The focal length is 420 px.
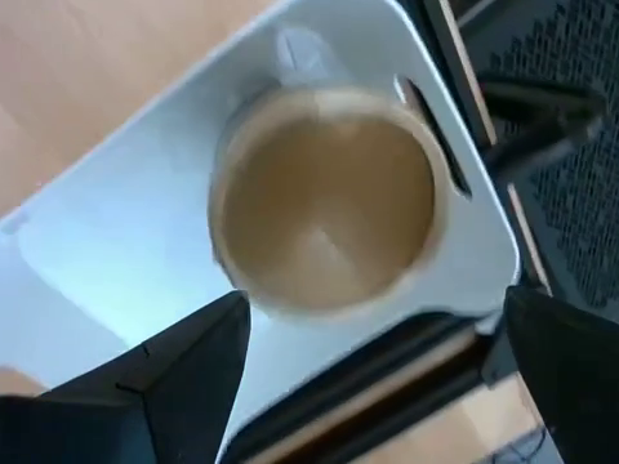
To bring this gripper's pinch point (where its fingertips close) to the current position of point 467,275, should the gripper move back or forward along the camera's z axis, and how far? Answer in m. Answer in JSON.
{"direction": "forward", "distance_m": 0.063}

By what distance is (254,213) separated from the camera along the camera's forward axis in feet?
0.314

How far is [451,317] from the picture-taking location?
0.798 feet

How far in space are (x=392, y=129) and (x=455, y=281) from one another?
0.105 meters

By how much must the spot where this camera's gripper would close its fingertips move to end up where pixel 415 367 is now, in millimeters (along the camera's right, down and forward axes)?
(56, 74, 172)

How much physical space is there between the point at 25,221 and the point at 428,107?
185mm

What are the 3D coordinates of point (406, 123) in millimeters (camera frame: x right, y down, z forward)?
(22, -24, 92)

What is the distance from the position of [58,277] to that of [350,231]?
0.178 metres

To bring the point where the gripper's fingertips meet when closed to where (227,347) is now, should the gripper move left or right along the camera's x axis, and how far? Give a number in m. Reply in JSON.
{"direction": "left", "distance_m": 0.033}

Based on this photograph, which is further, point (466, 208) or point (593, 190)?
point (593, 190)

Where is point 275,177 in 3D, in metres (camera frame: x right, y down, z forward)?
(-0.007, -0.012, 0.093)

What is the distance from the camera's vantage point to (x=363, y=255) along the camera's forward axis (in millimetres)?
102

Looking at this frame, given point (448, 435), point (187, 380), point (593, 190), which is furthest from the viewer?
point (593, 190)

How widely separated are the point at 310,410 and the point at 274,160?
206mm

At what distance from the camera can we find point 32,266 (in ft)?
0.688

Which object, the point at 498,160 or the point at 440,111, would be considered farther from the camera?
the point at 498,160

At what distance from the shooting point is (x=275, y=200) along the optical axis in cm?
9.5

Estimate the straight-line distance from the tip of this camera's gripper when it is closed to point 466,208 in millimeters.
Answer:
66

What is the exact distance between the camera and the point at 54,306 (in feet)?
0.728

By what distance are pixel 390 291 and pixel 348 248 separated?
0.018 meters

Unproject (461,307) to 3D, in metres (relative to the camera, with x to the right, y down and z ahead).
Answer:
(0.068, 0.034, 0.182)

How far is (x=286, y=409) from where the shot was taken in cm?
25.7

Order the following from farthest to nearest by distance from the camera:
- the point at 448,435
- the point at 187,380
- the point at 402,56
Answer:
the point at 448,435 > the point at 402,56 > the point at 187,380

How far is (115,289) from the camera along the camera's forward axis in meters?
0.222

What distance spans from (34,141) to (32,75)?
0.028 m

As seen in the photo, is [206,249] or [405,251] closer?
[405,251]

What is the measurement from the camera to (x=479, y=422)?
0.319 meters
